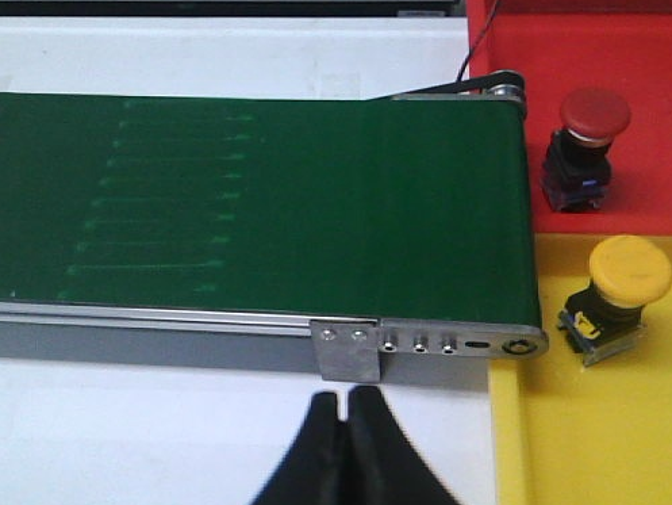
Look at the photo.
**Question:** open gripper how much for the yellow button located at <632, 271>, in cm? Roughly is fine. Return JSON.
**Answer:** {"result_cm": 4}

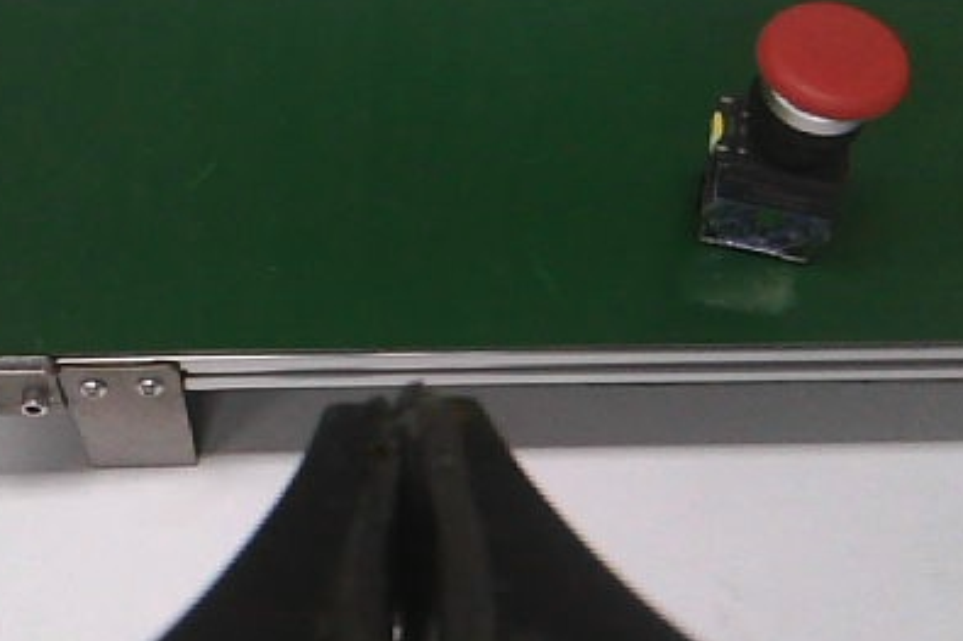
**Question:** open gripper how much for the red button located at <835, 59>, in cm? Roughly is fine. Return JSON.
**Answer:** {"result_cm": 4}

